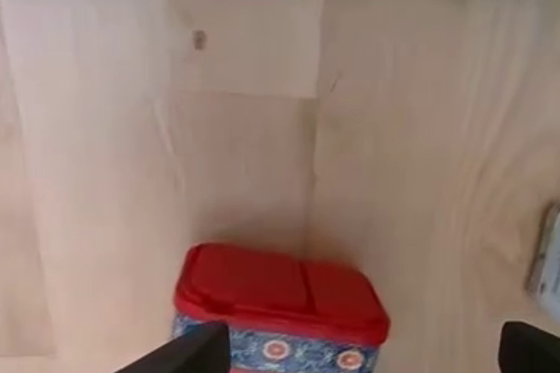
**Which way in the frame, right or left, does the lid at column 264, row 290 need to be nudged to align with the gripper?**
Right.

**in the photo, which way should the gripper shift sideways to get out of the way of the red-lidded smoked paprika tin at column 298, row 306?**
Right.

